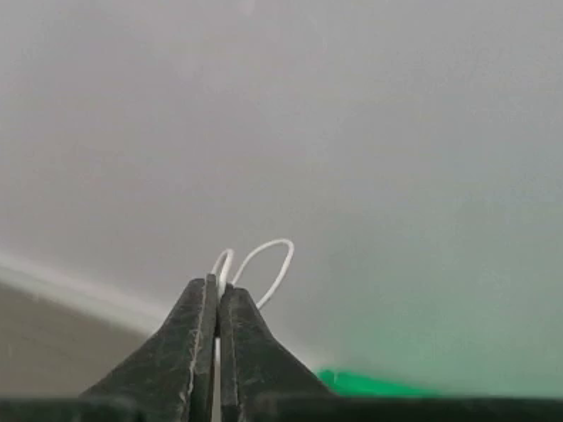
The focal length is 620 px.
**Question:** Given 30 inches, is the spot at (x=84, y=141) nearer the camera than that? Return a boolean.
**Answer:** true

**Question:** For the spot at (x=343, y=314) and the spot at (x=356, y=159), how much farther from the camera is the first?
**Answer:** 4.7 inches

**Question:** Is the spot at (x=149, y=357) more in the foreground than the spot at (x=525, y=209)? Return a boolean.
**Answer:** true

